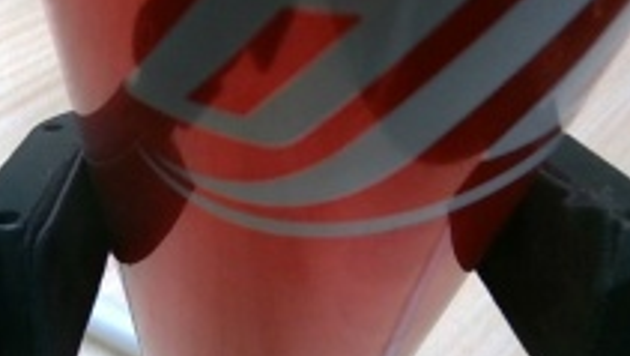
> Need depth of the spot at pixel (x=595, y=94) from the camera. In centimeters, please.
29.4 cm
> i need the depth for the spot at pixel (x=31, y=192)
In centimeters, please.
7.4 cm
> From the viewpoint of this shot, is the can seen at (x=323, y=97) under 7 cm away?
Yes
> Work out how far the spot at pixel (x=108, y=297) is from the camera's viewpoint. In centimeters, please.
20.6 cm
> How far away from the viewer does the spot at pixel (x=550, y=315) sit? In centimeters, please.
8.5 cm
